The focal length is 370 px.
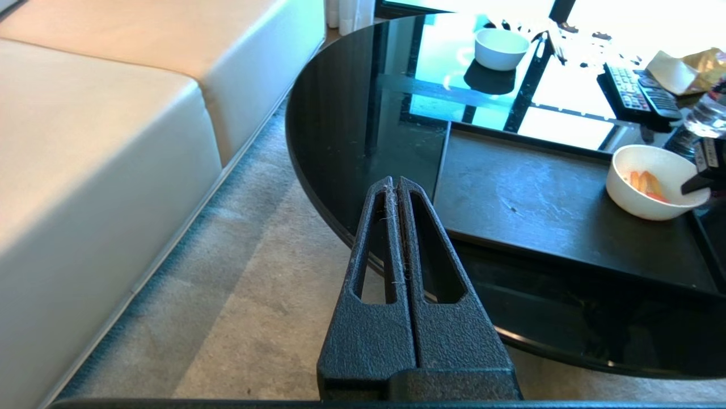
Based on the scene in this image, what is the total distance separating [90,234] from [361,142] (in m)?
0.46

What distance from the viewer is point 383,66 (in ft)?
2.58

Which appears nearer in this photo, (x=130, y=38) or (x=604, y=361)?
(x=604, y=361)

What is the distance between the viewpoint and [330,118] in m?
0.65

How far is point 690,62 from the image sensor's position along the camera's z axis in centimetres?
77.1

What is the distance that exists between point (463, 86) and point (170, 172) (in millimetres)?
627

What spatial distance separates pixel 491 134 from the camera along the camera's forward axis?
633 mm

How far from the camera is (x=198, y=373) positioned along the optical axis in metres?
0.78

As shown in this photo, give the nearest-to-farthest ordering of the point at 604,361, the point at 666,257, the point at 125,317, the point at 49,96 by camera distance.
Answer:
the point at 604,361 → the point at 666,257 → the point at 49,96 → the point at 125,317

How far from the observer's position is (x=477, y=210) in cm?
51.7

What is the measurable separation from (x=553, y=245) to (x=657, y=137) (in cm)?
39.6

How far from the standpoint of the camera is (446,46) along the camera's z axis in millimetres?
874

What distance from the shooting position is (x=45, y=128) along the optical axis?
2.065 feet

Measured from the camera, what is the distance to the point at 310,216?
1.08 meters

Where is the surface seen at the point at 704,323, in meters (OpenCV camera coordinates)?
(0.390, 0.126, 0.424)

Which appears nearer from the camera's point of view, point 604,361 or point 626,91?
point 604,361

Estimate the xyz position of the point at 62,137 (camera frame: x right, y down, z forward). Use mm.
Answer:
(-500, -125, 616)

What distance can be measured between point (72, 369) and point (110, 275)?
16.6cm

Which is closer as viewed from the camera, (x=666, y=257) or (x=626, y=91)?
(x=666, y=257)

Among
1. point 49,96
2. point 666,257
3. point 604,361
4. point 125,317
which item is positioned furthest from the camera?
point 125,317

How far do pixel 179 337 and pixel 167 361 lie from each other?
5.4 cm

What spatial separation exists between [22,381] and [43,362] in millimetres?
31

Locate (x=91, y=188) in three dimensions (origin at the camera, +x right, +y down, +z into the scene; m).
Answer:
(-0.422, -0.037, 0.575)
